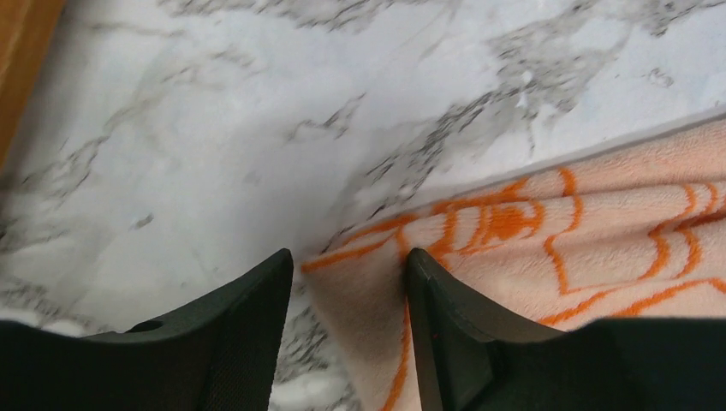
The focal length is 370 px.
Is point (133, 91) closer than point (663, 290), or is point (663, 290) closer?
point (133, 91)

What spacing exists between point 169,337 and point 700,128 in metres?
0.216

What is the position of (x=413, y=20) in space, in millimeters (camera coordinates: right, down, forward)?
(17, -70, 135)

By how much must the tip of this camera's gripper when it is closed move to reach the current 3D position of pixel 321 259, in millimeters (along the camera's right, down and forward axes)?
(-12, 3, 10)

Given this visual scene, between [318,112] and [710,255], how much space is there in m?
0.187

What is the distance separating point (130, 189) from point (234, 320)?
0.088m

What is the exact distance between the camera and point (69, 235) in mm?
143

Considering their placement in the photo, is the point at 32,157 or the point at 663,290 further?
the point at 663,290

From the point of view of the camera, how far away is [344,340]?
0.172m

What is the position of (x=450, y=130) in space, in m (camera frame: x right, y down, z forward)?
(0.034, -0.032, 0.150)

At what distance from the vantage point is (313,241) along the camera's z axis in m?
0.157

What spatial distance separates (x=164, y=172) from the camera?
14.0 cm

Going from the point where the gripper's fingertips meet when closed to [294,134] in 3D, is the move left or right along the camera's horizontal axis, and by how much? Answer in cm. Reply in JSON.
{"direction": "left", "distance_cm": 2.0}

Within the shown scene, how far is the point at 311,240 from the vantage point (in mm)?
157

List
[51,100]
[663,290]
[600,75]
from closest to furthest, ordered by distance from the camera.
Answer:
[51,100]
[600,75]
[663,290]

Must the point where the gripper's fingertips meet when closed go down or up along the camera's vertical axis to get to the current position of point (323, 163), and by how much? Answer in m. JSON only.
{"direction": "up", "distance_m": 0.037}

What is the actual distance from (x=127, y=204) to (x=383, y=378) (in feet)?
0.446

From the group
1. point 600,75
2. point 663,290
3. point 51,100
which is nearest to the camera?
point 51,100

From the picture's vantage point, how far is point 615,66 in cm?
15.1

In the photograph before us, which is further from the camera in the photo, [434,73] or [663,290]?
[663,290]

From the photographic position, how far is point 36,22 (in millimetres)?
104

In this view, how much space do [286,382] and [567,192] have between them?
156mm

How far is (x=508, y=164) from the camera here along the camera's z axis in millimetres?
158

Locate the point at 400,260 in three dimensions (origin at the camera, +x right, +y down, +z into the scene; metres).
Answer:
(0.015, 0.022, 0.161)

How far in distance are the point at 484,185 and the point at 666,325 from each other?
0.130 meters

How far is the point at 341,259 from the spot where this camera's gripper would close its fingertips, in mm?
10

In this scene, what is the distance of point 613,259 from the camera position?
0.544 feet
